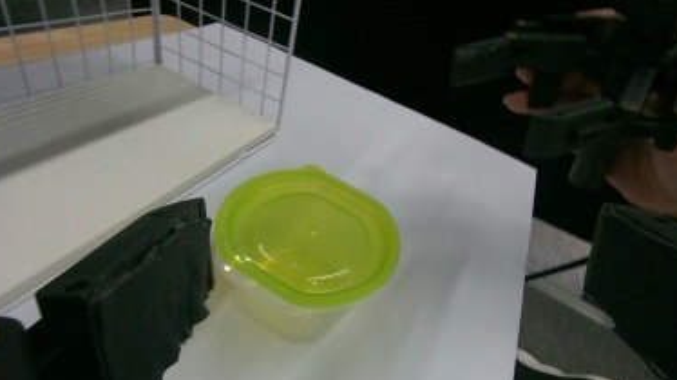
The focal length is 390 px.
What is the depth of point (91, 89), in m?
0.347
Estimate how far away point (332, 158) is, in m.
0.399
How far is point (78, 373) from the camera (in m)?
0.058
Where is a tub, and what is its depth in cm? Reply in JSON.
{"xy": [308, 245], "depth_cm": 22.4}
